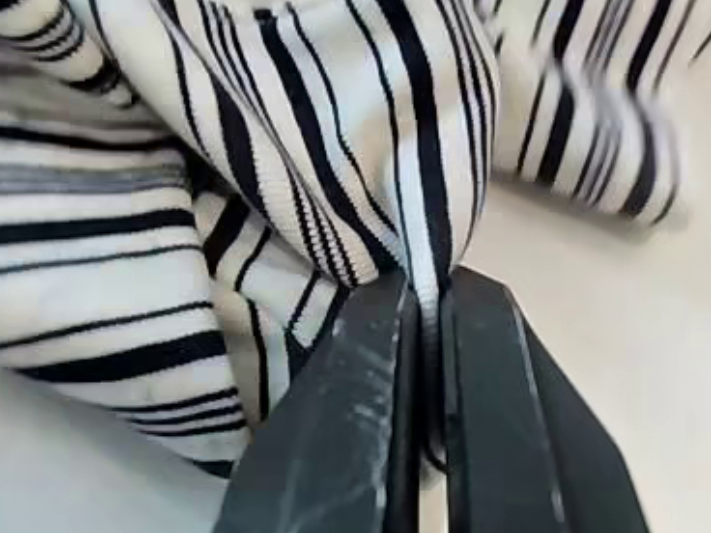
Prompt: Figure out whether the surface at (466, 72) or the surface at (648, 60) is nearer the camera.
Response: surface at (466, 72)

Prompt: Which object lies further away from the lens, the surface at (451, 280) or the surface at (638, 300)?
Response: surface at (638, 300)

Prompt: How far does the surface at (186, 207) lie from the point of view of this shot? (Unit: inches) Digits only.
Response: 4.1

